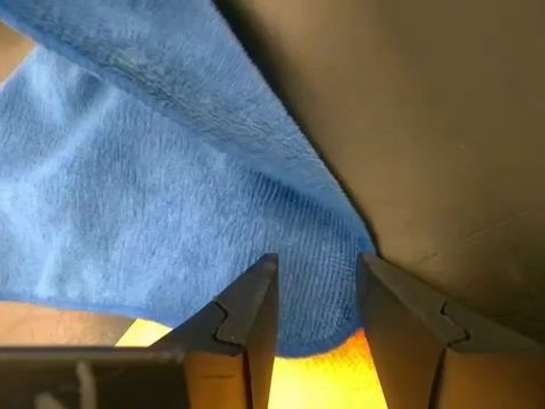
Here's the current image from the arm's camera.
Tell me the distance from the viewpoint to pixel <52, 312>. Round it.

7 inches.

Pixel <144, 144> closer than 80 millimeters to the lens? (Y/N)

N.

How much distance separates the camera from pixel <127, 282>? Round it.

6 inches.

